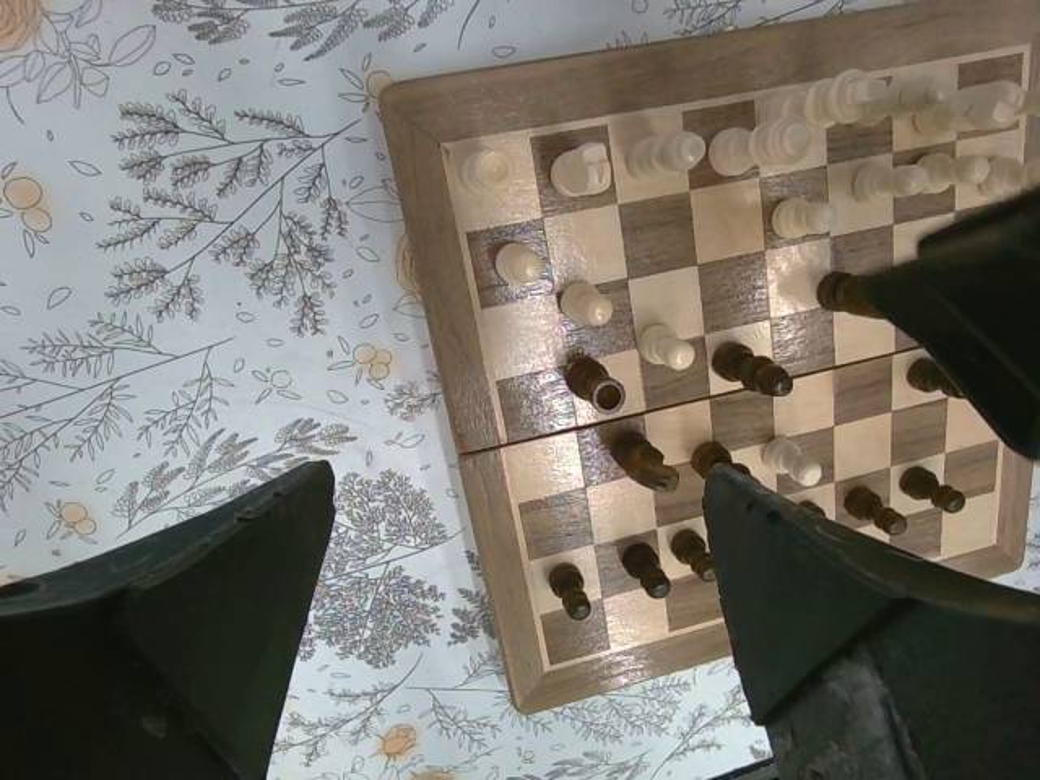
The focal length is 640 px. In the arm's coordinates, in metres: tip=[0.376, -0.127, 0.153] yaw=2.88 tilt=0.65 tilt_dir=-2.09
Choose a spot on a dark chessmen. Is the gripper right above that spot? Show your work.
Dark chessmen: pixel (650, 569)
Going straight down, the gripper lands at: (463, 377)
Offset right in the image ≈ 0.082 m
Offset up in the image ≈ -0.087 m
Image right, in the arm's axes = (cos(yaw), sin(yaw)) = (cos(2.88), sin(2.88)) = (-0.966, 0.259)
Image up, in the arm's axes = (-sin(yaw), cos(yaw)) = (-0.259, -0.966)
Move = offset right × image right + offset up × image up = 0.082 × (-0.966, 0.259) + (-0.087) × (-0.259, -0.966) = (-0.057, 0.105) m
Goal = tip + move = (0.376, -0.127) + (-0.057, 0.105) = (0.319, -0.022) m
Distance to move = √((-0.057)² + 0.105²) = 0.119 m
Lined up (within 0.02 m)? 0.119 ≥ 0.02, so no
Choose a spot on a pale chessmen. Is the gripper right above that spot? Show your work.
Pale chessmen: pixel (762, 147)
Going straight down, the gripper lands at: (463, 377)
Offset right in the image ≈ 0.099 m
Offset up in the image ≈ 0.088 m
Image right, in the arm's axes = (cos(yaw), sin(yaw)) = (cos(2.88), sin(2.88)) = (-0.966, 0.259)
Image up, in the arm's axes = (-sin(yaw), cos(yaw)) = (-0.259, -0.966)
Move = offset right × image right + offset up × image up = 0.099 × (-0.966, 0.259) + 0.088 × (-0.259, -0.966) = (-0.118, -0.059) m
Goal = tip + move = (0.376, -0.127) + (-0.118, -0.059) = (0.258, -0.186) m
Distance to move = √((-0.118)² + (-0.059)²) = 0.132 m
Lined up (within 0.02 m)? 0.132 ≥ 0.02, so no
